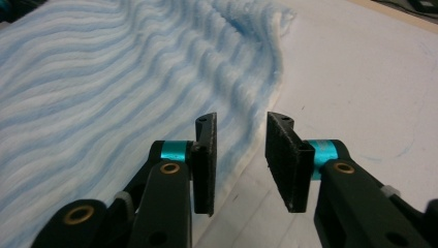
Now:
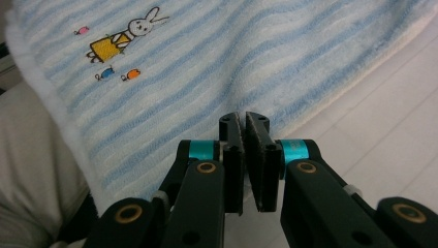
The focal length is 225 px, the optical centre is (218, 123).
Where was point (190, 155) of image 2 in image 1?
on the gripper
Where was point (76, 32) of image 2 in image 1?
out of view
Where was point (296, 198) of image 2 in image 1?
on the gripper
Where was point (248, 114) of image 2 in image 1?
on the gripper
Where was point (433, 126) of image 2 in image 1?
out of view
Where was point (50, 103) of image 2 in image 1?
out of view
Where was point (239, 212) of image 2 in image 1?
on the gripper
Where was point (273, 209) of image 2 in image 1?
on the gripper
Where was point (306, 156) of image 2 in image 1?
on the gripper
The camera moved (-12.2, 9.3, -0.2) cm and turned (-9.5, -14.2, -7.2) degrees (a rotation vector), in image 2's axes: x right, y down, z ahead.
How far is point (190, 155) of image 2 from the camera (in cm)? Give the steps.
In image 1: it moves with the camera, so can't triangulate
Depth by eye ≈ 7.8 cm
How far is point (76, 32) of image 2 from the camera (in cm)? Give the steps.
In image 1: out of view, so can't triangulate
Depth by eye ≈ 15.3 cm
